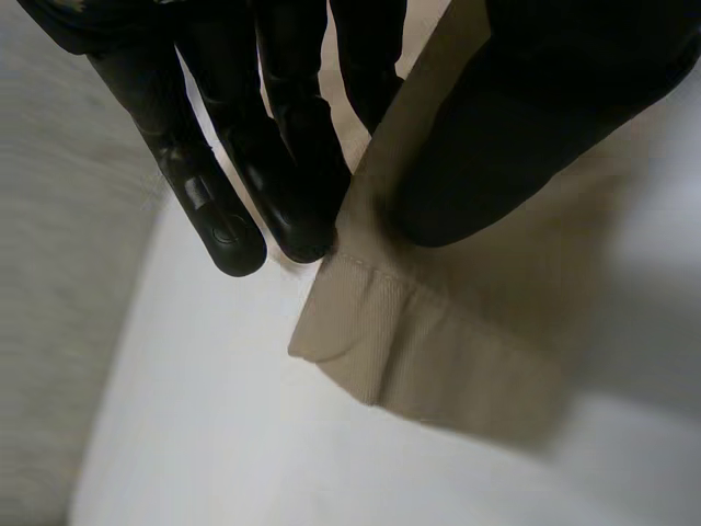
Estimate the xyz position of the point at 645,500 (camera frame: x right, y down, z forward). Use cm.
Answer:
(11.6, 9.2, 16.8)

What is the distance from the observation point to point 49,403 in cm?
66.6

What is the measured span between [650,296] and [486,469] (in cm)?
11.8

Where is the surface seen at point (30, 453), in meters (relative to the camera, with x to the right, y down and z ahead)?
(-0.494, 0.287, 0.655)

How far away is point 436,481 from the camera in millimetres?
250

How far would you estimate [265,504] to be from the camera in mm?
376

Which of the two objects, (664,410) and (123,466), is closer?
(664,410)

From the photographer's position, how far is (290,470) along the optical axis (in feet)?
1.189

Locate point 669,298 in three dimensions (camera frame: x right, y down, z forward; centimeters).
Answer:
(13.3, 1.3, 17.9)

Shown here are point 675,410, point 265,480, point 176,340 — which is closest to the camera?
point 675,410

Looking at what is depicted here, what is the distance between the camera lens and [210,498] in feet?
1.449

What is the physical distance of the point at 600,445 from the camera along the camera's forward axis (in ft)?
0.605

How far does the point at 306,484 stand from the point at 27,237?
1.887 ft

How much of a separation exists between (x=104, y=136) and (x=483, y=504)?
74.0cm

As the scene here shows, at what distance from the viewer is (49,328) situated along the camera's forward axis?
2.162 ft

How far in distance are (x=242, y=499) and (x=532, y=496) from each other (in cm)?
29.6

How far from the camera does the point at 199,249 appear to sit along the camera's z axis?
0.617 metres

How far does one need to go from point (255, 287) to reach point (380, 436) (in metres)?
0.259

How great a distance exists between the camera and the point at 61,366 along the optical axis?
672mm

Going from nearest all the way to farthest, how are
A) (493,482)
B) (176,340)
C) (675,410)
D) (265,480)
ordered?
(675,410)
(493,482)
(265,480)
(176,340)

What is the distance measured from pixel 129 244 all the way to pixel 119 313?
117 millimetres

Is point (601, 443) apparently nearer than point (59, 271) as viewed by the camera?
Yes
